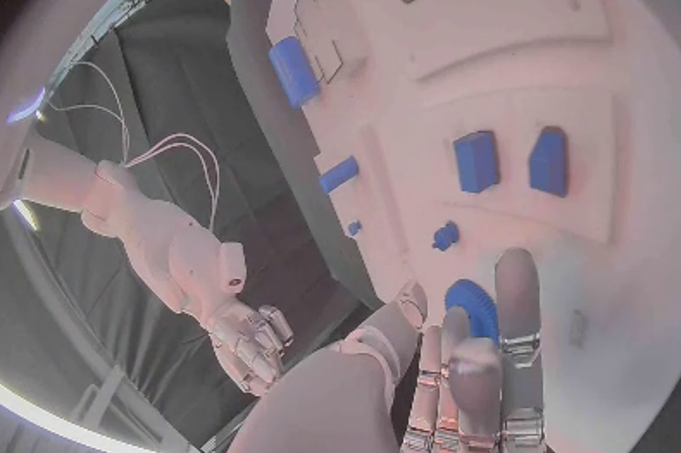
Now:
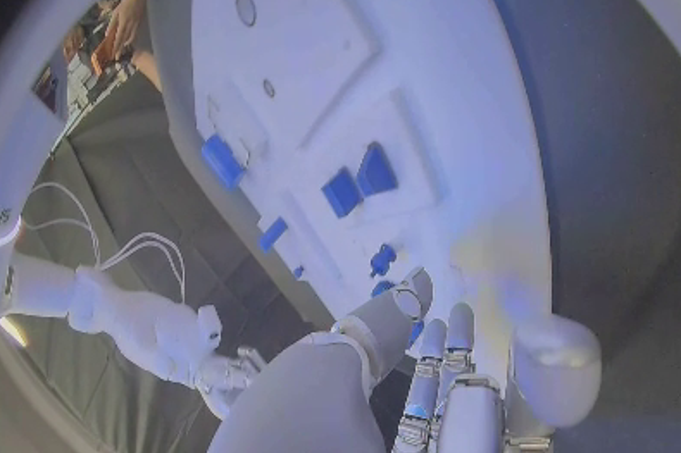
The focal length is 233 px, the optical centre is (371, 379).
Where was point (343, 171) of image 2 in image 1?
[488, 136]
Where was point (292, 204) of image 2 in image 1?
[373, 145]
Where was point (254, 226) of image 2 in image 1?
[309, 162]
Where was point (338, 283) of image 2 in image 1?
[404, 257]
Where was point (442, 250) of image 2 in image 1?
[575, 290]
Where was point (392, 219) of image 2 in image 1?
[526, 223]
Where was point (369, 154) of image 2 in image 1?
[546, 138]
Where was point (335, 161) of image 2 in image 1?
[477, 117]
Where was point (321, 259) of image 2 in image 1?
[392, 223]
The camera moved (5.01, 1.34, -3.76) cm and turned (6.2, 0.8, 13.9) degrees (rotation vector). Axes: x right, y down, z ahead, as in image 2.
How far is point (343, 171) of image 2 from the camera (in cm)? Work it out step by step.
Match in image 1: (488, 136)
Lens distortion: too large to triangulate
Depth ≈ 12.7 cm
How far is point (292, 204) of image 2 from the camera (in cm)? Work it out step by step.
Match in image 1: (373, 145)
Lens distortion: too large to triangulate
Depth ≈ 22.0 cm
